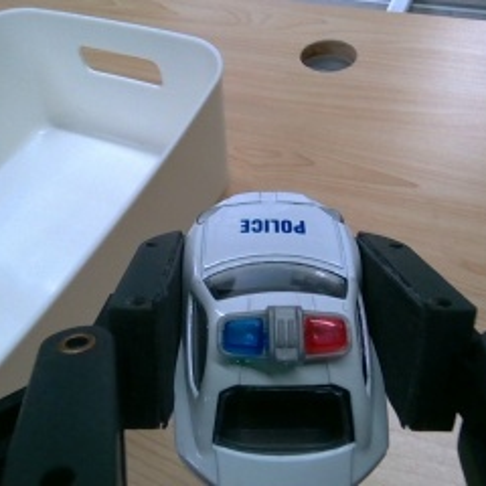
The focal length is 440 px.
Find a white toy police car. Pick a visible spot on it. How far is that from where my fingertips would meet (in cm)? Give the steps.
Where the fingertips would meet: at (266, 268), depth ≈ 11.2 cm
White toy police car: at (282, 420), depth ≈ 7.9 cm
Forward = object depth − fingertip depth = 7.9 − 11.2 = -3.3 cm
Right of the fingertips ≈ 0.0 cm
Down from the fingertips ≈ 2.5 cm
Total distance = √(forward² + right² + down²) = √((-3.3)² + 0.0² + 2.5²) = 4.1 cm
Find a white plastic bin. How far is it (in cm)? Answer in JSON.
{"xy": [1, 169], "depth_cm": 34.5}
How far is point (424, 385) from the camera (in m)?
0.07
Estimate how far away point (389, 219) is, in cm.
28.1
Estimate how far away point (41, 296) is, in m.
0.28
